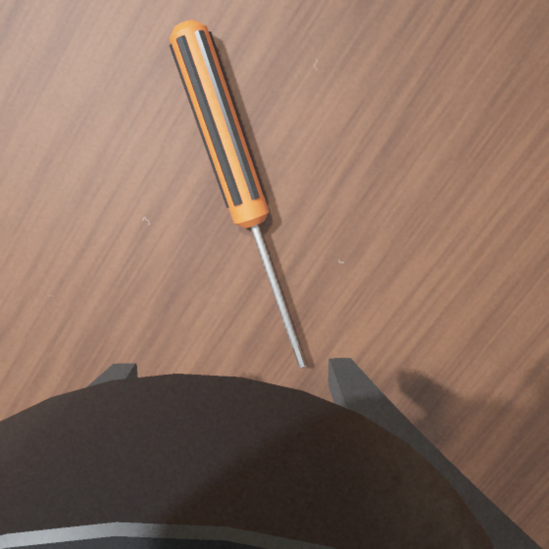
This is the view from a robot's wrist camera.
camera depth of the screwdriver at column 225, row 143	18 cm
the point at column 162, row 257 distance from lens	21 cm
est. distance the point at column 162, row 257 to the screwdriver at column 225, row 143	6 cm
